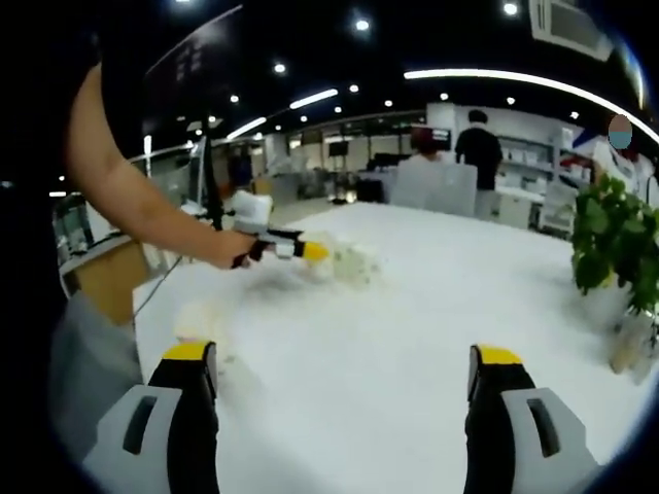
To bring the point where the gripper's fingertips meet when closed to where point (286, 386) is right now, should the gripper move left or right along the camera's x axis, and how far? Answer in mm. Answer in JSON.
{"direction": "left", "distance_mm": 79}

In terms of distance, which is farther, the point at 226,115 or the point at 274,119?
the point at 274,119

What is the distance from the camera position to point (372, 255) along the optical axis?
1.364 feet

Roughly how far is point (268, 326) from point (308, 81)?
4.66 m

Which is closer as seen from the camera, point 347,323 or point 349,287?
point 347,323

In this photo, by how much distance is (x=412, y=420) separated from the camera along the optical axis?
6.97 inches

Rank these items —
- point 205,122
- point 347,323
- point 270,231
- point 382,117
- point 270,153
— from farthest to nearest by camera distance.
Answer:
point 270,153, point 382,117, point 205,122, point 270,231, point 347,323

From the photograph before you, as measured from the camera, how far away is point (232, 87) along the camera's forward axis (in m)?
2.93

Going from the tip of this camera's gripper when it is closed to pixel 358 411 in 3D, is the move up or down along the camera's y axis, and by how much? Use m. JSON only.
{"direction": "down", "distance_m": 0.128}

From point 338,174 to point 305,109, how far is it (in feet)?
7.05

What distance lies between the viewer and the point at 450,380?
21.8 centimetres

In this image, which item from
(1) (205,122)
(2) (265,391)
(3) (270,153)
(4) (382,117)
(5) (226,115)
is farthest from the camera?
(3) (270,153)

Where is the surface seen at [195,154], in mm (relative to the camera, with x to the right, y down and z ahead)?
(-548, -362, 637)

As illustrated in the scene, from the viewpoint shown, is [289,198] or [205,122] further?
[289,198]

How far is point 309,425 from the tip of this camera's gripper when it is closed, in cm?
15.5

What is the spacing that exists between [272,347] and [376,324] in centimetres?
16.9

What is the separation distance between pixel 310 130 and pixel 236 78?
9.593ft

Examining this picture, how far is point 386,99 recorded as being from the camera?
440.4 cm

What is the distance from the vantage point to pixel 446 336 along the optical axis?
0.29 m

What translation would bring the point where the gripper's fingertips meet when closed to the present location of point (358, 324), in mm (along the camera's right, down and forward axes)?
(20, 66, 214)

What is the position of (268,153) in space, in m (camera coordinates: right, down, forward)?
(-2.004, -2.705, 5.473)

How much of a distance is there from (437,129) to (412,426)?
10.511ft

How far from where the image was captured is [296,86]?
139.15 inches

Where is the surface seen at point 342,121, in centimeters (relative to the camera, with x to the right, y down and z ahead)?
(7.2, -352.0, 525.5)

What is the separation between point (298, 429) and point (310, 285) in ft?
1.02

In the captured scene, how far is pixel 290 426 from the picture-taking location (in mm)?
179

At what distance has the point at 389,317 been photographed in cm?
35.1
